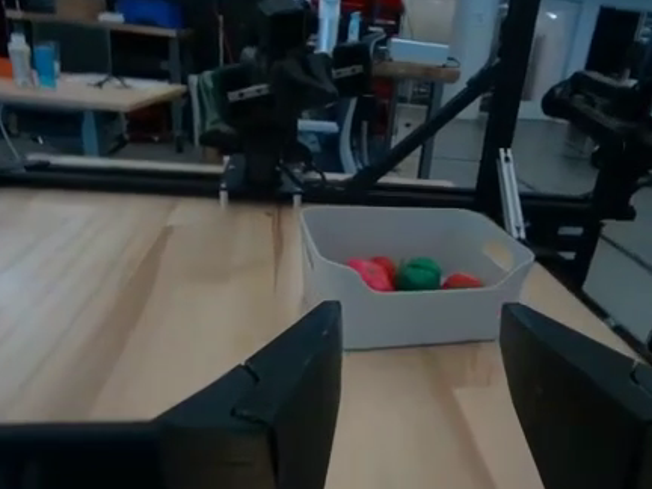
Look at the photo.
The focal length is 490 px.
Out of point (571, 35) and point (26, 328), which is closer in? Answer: Point (26, 328)
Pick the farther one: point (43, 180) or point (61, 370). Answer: Point (43, 180)
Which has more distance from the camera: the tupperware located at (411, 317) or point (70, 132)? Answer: Point (70, 132)
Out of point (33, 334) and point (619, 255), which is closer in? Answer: Point (33, 334)
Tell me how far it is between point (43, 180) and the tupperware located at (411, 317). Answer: Roughly 604 mm
